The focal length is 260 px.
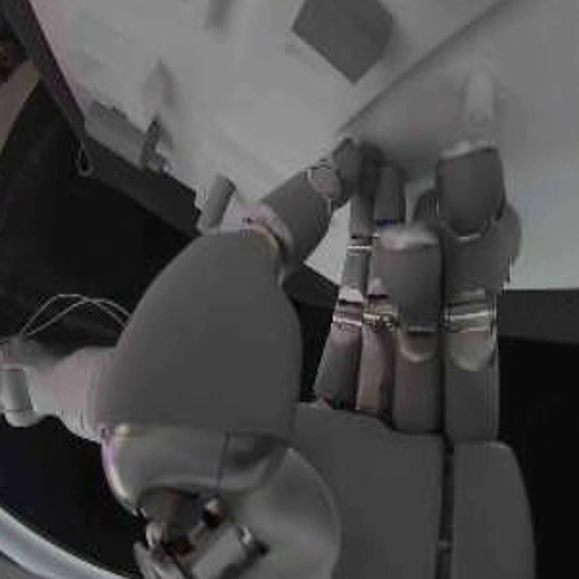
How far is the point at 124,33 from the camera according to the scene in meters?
0.10

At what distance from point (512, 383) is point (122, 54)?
447 millimetres

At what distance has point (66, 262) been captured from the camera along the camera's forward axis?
0.44 m

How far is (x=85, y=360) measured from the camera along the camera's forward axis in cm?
28.3

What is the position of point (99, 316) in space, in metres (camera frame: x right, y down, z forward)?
(-0.393, 0.053, 0.464)

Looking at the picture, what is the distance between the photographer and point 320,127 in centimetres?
11.1

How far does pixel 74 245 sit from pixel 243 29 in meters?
0.58

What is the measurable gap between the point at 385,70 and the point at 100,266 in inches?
24.04

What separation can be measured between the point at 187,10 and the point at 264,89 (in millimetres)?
45

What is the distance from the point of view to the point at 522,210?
91mm

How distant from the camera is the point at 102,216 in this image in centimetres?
49.3

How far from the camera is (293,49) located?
0.08 meters

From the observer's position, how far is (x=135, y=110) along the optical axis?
0.14 m

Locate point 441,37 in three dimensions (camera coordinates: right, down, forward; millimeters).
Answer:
(41, -54, 49)

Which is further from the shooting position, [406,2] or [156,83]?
[156,83]

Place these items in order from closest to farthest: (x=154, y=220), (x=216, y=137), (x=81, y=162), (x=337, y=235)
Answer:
(x=216, y=137) → (x=337, y=235) → (x=81, y=162) → (x=154, y=220)

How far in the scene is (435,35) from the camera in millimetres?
50

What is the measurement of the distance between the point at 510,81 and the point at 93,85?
228 mm

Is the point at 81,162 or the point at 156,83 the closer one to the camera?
the point at 156,83

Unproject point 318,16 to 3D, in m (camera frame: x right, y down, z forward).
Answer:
(0.006, -0.051, 0.047)

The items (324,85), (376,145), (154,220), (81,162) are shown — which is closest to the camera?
(324,85)

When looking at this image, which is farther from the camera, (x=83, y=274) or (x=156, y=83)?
(x=83, y=274)

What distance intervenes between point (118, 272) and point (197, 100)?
1.641ft
